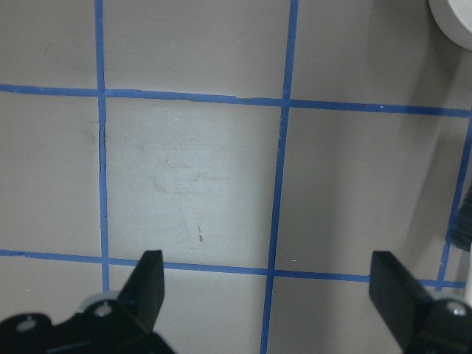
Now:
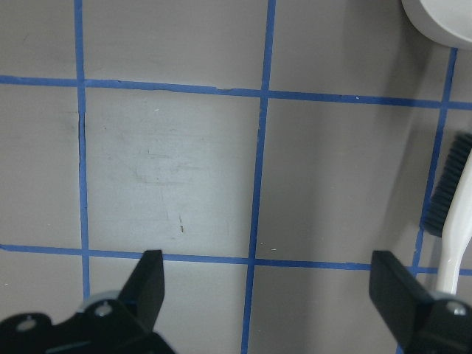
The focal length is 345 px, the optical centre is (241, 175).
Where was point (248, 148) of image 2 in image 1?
[268, 158]
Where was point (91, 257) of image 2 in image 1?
[110, 265]
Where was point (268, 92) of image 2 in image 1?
[290, 101]
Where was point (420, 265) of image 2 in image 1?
[445, 279]
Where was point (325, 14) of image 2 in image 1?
[349, 21]
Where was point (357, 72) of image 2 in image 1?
[382, 80]
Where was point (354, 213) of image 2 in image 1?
[377, 225]
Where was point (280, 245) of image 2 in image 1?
[300, 257]
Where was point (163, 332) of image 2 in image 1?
[181, 341]
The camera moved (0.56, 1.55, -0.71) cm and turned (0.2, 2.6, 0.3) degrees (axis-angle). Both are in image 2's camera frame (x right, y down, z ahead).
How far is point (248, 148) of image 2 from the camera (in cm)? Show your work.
In image 1: (268, 158)
Lens distortion: small
Without the rotation = (268, 158) rotated by (-0.2, -2.6, -0.3) degrees = (252, 159)
Disparity in y = 159 − 148 = 11 px
Pixels from centre = 159 − 175 = -16 px
Depth = (focal length × move down − pixels from centre × move ahead) ÷ disparity = (345 × 1.55 − (-16) × (-0.71)) ÷ 11 = (534.75 − 11.36) ÷ 11 = 523.39 ÷ 11 = 47.6 cm
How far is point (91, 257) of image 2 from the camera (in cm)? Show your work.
In image 1: (110, 265)
Lens distortion: small
Without the rotation = (110, 265) rotated by (-0.2, -2.6, -0.3) degrees = (92, 269)
Disparity in y = 269 − 257 = 12 px
Pixels from centre = 269 − 175 = 94 px
Depth = (focal length × move down − pixels from centre × move ahead) ÷ disparity = (345 × 1.55 − 94 × (-0.71)) ÷ 12 = (534.75 − (-66.74)) ÷ 12 = 601.49 ÷ 12 = 50.1 cm
